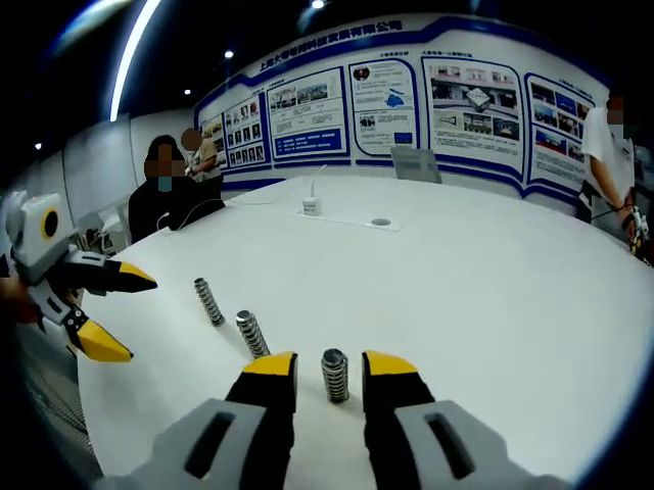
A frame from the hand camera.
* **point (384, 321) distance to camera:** 204 mm
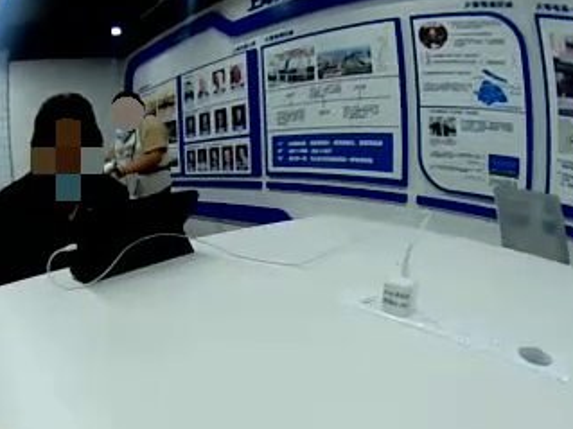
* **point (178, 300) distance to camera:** 450 mm
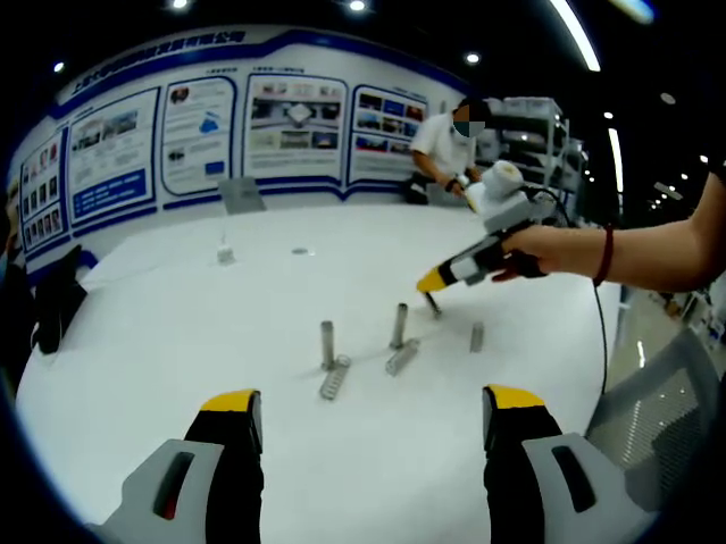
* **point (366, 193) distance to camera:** 2466 mm
